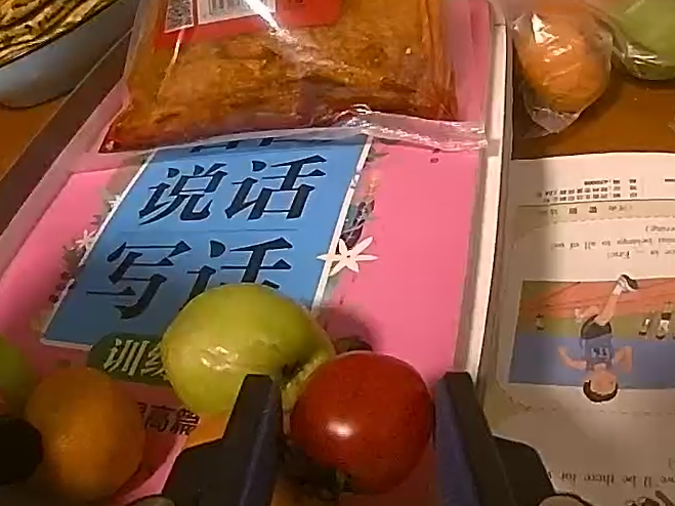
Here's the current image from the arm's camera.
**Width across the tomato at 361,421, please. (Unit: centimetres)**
Approximately 2.4 cm.

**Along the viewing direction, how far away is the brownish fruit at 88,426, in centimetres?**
It's 15.3 cm away.

